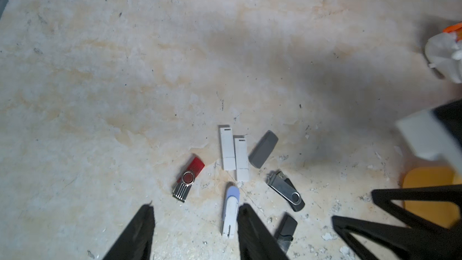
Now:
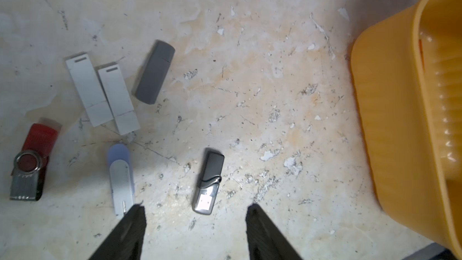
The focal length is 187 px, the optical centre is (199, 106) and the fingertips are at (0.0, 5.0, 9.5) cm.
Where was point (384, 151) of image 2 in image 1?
out of view
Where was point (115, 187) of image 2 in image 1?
[227, 214]
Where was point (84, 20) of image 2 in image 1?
[232, 107]
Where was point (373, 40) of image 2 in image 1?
[422, 179]
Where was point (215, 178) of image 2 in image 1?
[289, 236]
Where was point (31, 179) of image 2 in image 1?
[186, 188]
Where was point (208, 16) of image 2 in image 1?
[301, 125]
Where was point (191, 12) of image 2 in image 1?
[291, 120]
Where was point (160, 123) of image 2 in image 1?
[259, 182]
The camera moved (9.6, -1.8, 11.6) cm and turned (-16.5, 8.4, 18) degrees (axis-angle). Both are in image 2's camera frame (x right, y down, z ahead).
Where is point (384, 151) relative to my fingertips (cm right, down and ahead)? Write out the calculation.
In image 1: out of view, so can't triangulate
Depth ~ 19.6 cm
Right of the camera ~ 19.5 cm
Down from the camera ~ 4.4 cm
Offset = (right, down, depth) - fingertips = (19.5, 4.4, 19.6) - (0.0, 5.0, 9.5) = (19.5, -0.6, 10.1) cm
Is that point where the fingertips would close? no
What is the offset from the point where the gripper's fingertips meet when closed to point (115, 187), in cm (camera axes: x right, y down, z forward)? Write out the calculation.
In image 1: (227, 214)
Lens distortion: small
Corrected for the turn = (227, 214) rotated by (16.5, -8.4, -18) degrees = (218, 142)
Parallax in x = 218 - 115 = 103 px
Pixels from centre = 218 - 199 = 19 px
Depth = (focal length * move right - pixels from centre * move ahead) / parallax = (187 * 9.6 - 19 * 11.6) / 103 = (1795.2 - 220.4) / 103 = 1574.8 / 103 = 15.3 cm
Right of the camera ~ -6.9 cm
Down from the camera ~ 6.2 cm
Offset = (right, down, depth) - fingertips = (-6.9, 6.2, 15.3) - (0.0, 5.0, 9.5) = (-6.9, 1.2, 5.8) cm
Is that point where the fingertips would close? no
